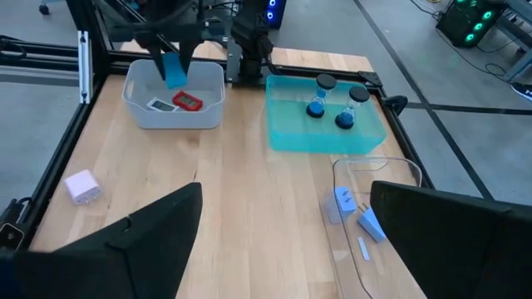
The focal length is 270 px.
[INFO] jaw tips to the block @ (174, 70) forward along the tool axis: 40 cm
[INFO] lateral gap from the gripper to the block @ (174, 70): left: 17 cm
